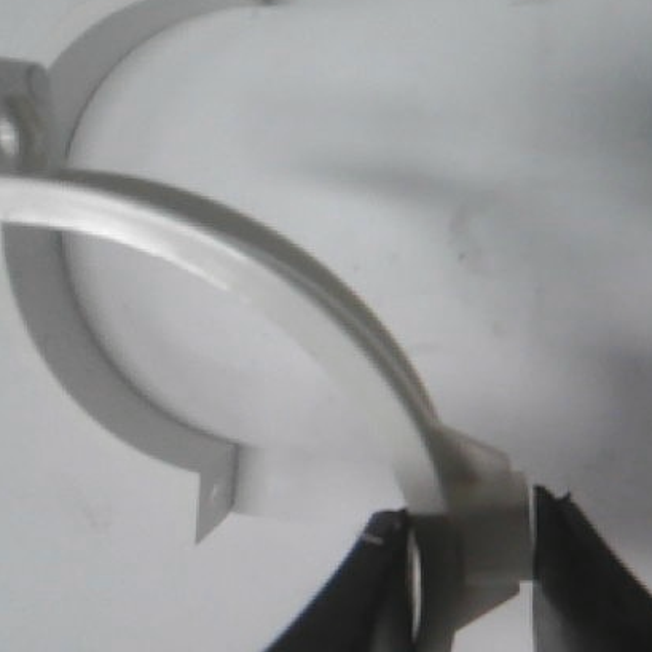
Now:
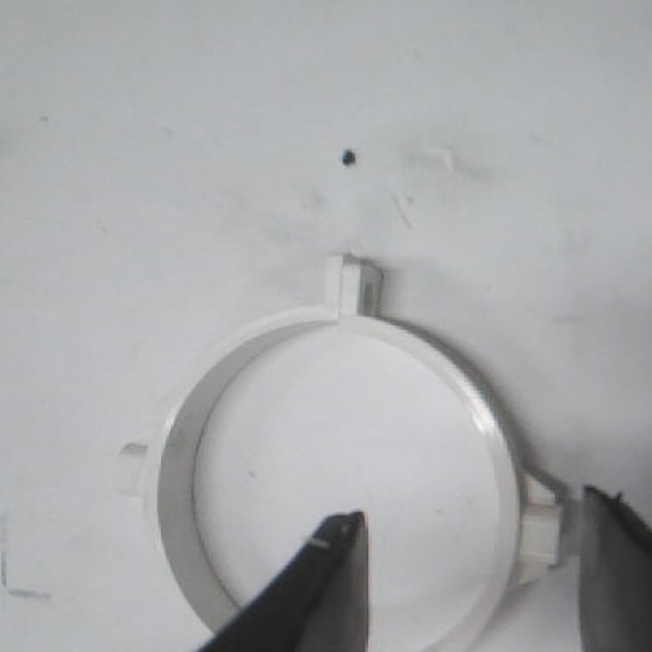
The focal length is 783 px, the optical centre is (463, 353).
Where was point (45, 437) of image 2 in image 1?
out of view
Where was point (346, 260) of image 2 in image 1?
out of view
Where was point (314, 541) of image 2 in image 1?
on the gripper
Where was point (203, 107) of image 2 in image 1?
out of view
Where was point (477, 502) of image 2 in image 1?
[407, 249]
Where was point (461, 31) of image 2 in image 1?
out of view
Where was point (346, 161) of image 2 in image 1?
out of view
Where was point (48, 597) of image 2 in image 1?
out of view
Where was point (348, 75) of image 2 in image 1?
out of view
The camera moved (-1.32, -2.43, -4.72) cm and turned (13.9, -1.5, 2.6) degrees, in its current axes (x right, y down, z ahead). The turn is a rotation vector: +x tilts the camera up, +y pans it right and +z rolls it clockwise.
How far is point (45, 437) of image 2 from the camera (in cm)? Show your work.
Match in image 1: out of view, so can't triangulate
Estimated depth: about 27.4 cm
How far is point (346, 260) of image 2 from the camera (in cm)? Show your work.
Match in image 1: out of view, so can't triangulate
Estimated depth: about 23.6 cm
